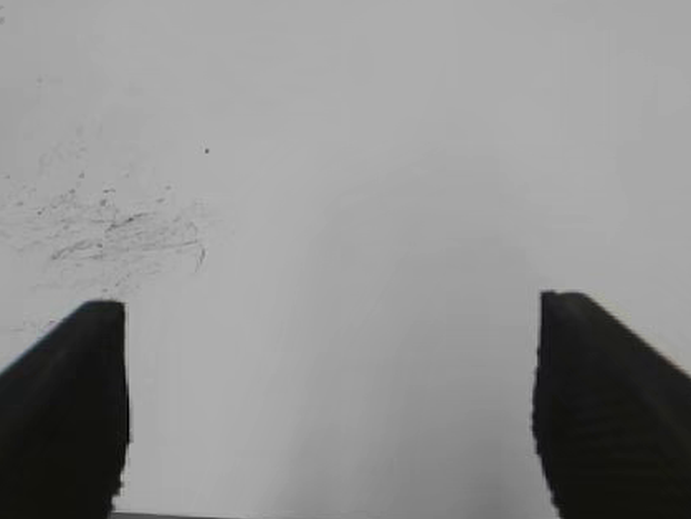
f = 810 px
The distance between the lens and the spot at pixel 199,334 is 37 centimetres.
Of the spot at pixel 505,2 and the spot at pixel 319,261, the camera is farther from the spot at pixel 505,2.
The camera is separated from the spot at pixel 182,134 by 43 centimetres.
